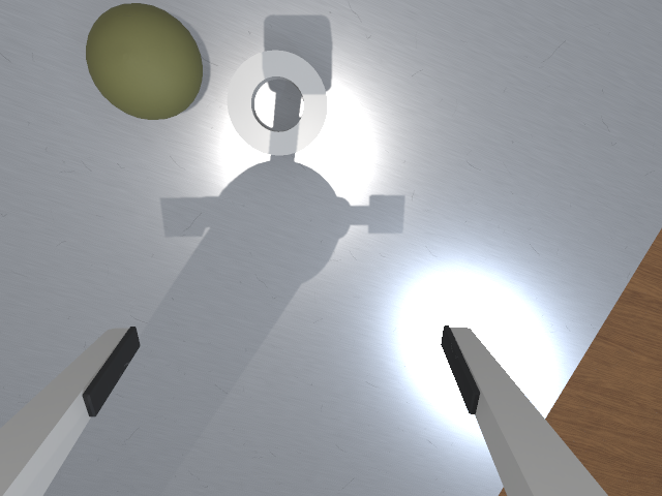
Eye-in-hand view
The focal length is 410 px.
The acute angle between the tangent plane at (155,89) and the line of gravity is 53°.
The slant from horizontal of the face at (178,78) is 51°.
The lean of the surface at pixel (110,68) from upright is 68°.
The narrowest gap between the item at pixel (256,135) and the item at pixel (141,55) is 1.5 centimeters.
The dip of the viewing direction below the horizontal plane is 72°.
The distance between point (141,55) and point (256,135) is 7.5 centimeters.
